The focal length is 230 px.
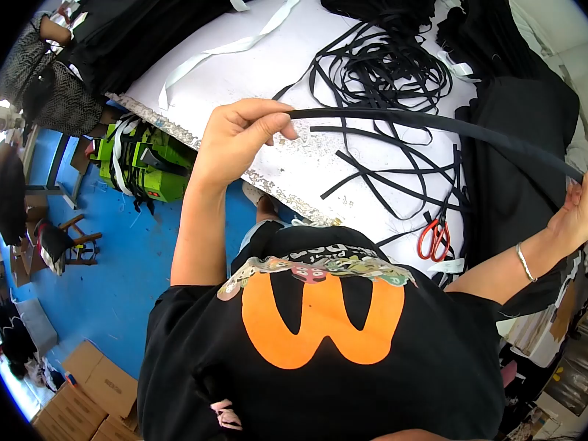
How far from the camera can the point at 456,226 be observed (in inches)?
19.65

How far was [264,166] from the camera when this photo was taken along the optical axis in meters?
0.473

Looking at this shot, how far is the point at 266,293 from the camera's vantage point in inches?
7.48

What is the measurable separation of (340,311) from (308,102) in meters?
0.444

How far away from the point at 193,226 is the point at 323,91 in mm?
414

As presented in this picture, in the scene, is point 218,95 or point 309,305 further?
point 218,95

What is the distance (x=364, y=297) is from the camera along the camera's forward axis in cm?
19.2

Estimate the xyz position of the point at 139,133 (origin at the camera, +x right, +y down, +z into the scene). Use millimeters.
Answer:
(-646, -356, 719)

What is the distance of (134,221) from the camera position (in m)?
1.328

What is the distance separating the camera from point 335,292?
0.638ft

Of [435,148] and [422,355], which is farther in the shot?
[435,148]

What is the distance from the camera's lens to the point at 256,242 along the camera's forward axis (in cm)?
36.5

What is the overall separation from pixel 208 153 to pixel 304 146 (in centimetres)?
29.7

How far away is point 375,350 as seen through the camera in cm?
16.0

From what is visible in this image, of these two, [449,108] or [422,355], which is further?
[449,108]

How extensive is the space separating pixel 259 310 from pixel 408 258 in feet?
1.544

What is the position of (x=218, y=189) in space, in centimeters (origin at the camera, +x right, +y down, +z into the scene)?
(-8.3, -3.3, 23.6)

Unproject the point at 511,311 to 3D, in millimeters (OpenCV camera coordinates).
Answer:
(555, 240, 337)

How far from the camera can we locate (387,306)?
18.4 cm

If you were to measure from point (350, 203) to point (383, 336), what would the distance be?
34.5cm

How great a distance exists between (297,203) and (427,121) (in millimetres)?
341
